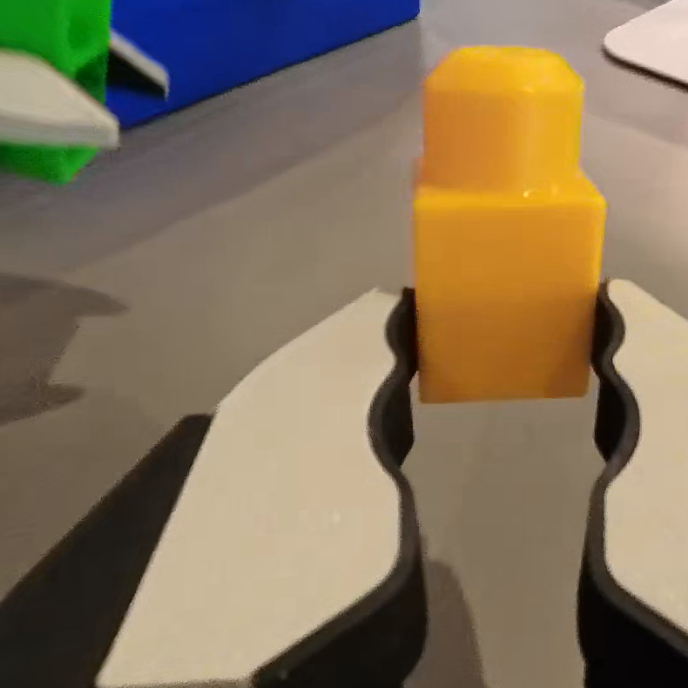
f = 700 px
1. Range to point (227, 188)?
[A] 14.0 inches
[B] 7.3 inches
[A] 14.0 inches
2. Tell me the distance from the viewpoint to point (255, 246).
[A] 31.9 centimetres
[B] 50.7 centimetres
[A] 31.9 centimetres
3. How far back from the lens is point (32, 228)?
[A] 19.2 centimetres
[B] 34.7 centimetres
[B] 34.7 centimetres
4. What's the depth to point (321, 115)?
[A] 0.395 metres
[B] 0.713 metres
[A] 0.395 metres
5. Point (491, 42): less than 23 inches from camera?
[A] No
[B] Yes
[B] Yes
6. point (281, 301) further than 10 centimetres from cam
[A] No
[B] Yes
[B] Yes
